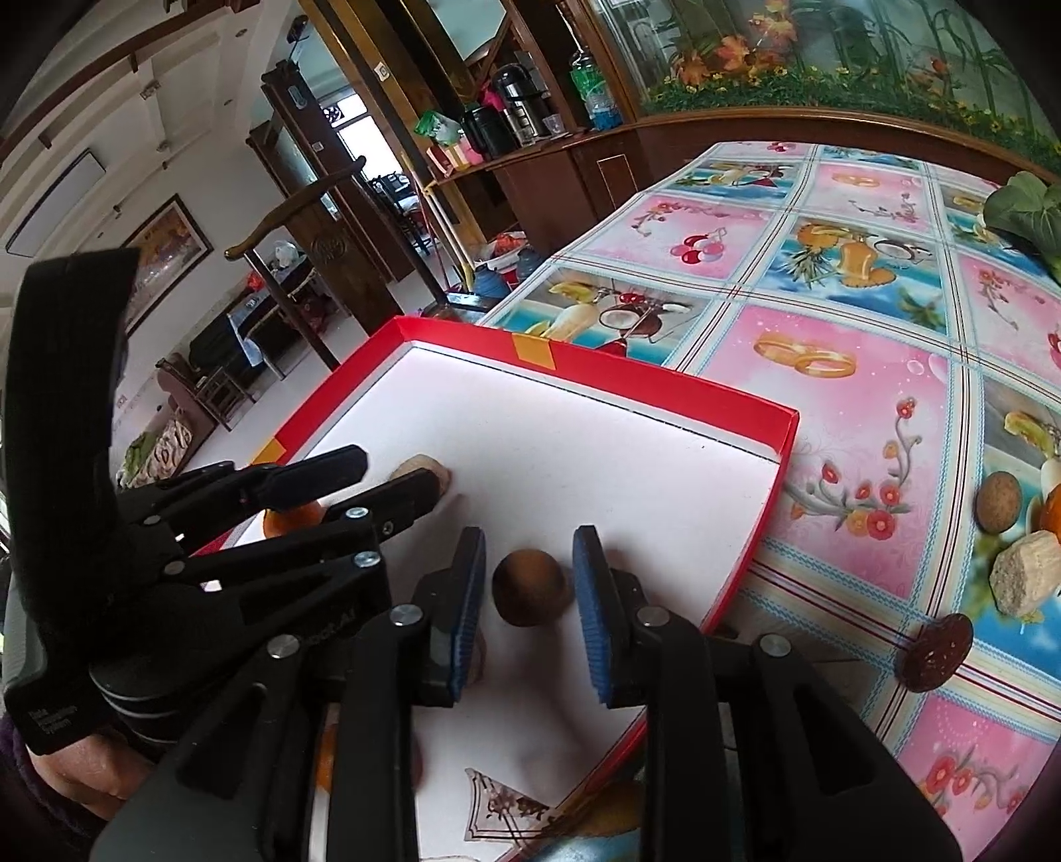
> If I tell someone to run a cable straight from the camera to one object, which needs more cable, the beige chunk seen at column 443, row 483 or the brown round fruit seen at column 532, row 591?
the beige chunk
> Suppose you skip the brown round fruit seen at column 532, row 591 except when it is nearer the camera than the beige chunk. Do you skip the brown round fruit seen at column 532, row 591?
no
